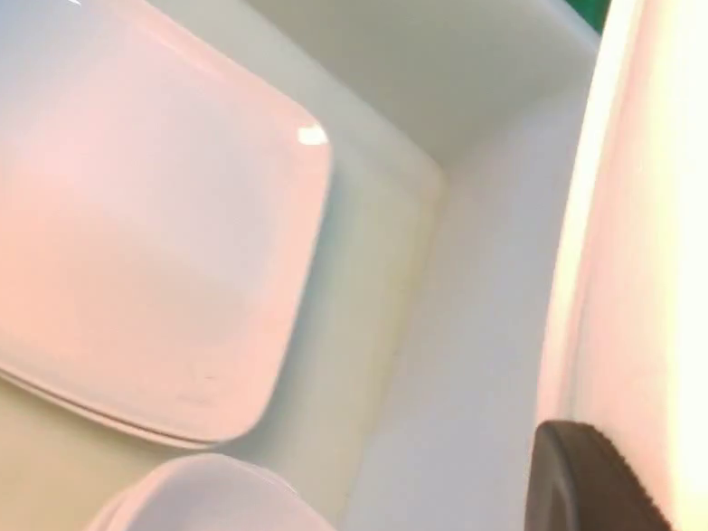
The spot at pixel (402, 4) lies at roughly 21 inches from the camera.
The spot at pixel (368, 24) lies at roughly 22 inches from the camera.
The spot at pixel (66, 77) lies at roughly 17 inches from the camera.
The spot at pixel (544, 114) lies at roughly 22 inches from the camera.
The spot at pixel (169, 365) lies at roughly 16 inches from the camera.
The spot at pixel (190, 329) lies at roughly 16 inches from the camera.
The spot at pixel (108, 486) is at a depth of 15 inches.
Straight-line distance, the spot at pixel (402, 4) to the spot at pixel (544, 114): 5 inches.
